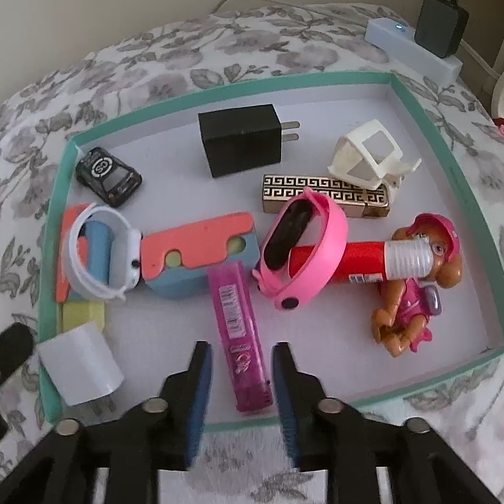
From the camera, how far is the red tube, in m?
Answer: 0.138
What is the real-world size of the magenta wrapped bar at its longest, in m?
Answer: 0.082
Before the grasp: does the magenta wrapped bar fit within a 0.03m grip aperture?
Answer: Yes
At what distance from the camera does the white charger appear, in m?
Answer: 0.143
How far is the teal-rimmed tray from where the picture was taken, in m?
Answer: 0.148
